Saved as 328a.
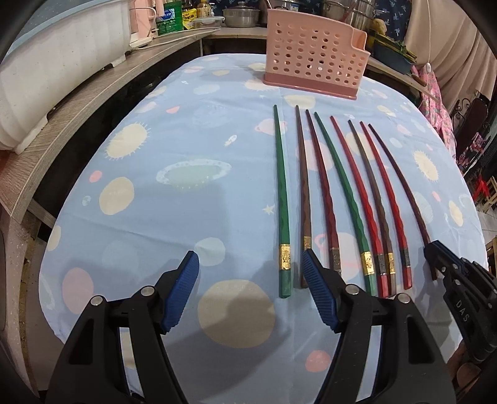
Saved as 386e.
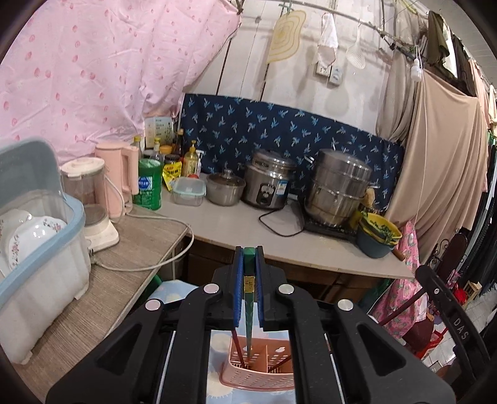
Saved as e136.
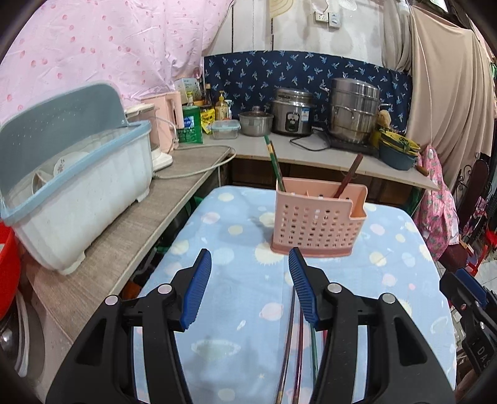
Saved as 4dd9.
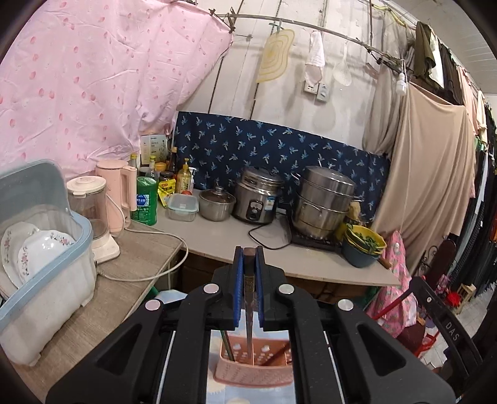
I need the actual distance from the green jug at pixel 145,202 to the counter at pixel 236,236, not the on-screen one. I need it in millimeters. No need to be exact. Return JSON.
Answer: {"result_mm": 417}
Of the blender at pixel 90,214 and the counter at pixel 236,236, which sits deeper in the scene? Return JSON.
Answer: {"result": "counter"}
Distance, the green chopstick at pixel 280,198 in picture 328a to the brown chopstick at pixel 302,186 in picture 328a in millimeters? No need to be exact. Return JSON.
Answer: {"result_mm": 26}
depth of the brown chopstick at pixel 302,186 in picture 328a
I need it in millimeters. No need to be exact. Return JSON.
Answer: {"result_mm": 173}
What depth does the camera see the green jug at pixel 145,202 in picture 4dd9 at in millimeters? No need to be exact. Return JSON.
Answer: {"result_mm": 673}
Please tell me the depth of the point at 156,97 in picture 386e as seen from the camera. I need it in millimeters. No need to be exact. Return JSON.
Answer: {"result_mm": 784}
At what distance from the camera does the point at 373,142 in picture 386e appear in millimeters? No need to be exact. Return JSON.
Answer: {"result_mm": 960}
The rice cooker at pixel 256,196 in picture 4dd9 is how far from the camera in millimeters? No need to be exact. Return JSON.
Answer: {"result_mm": 920}
